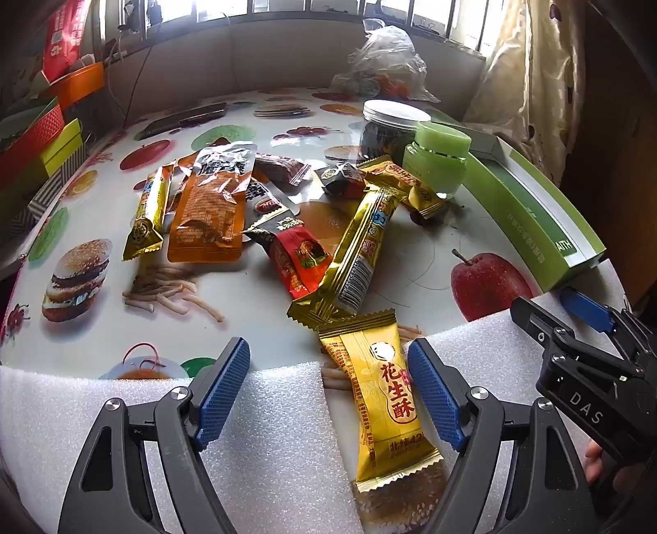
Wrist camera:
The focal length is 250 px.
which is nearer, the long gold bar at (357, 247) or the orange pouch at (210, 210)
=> the long gold bar
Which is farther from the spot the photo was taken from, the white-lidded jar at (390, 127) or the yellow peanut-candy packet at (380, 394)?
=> the white-lidded jar
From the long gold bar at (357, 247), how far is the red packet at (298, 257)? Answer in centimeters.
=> 3.4 cm
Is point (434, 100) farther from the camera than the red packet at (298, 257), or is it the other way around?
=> point (434, 100)
